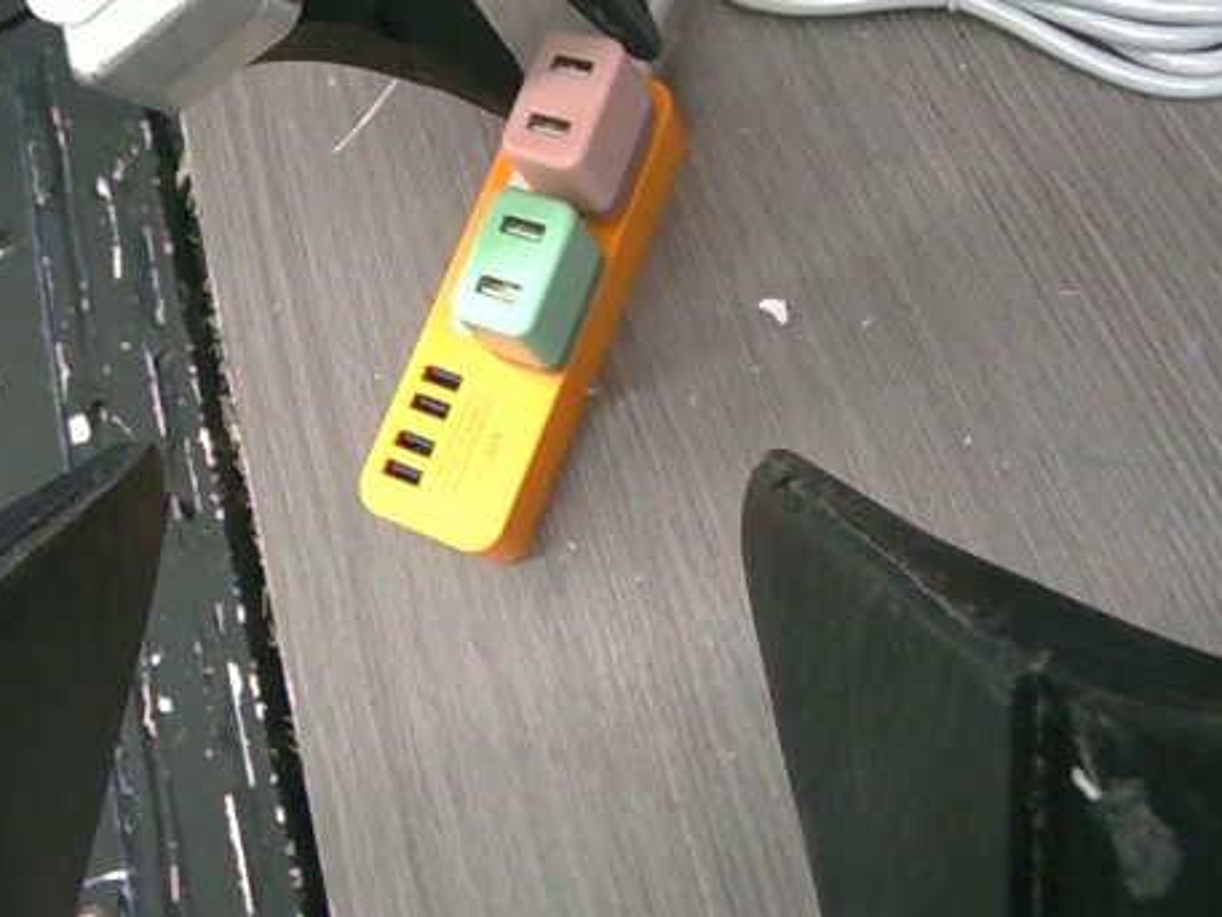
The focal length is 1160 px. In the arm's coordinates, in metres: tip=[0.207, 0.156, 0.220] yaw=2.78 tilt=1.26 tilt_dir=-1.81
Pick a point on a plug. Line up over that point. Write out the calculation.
Plug: at (578, 126)
Going straight down, the gripper lands at: (702, 639)
Offset right in the image ≈ -0.012 m
Offset up in the image ≈ 0.129 m
Image right, in the arm's axes = (cos(yaw), sin(yaw)) = (cos(2.78), sin(2.78)) = (-0.935, 0.354)
Image up, in the arm's axes = (-sin(yaw), cos(yaw)) = (-0.354, -0.935)
Move = offset right × image right + offset up × image up = -0.012 × (-0.935, 0.354) + 0.129 × (-0.354, -0.935) = (-0.034, -0.125) m
New position = tip + move = (0.207, 0.156) + (-0.034, -0.125) = (0.173, 0.031) m
Distance to move = √((-0.034)² + (-0.125)²) = 0.130 m
Already lined up (within 0.02 m)? 0.130 ≥ 0.02, so no
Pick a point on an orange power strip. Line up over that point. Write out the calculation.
Orange power strip: at (493, 413)
Going straight down, the gripper lands at: (702, 639)
Offset right in the image ≈ -0.054 m
Offset up in the image ≈ 0.065 m
Image right, in the arm's axes = (cos(yaw), sin(yaw)) = (cos(2.78), sin(2.78)) = (-0.935, 0.354)
Image up, in the arm's axes = (-sin(yaw), cos(yaw)) = (-0.354, -0.935)
Move = offset right × image right + offset up × image up = -0.054 × (-0.935, 0.354) + 0.065 × (-0.354, -0.935) = (0.027, -0.080) m
New position = tip + move = (0.207, 0.156) + (0.027, -0.080) = (0.234, 0.076) m
Distance to move = √(0.027² + (-0.080)²) = 0.084 m
Already lined up (within 0.02 m)? 0.084 ≥ 0.02, so no
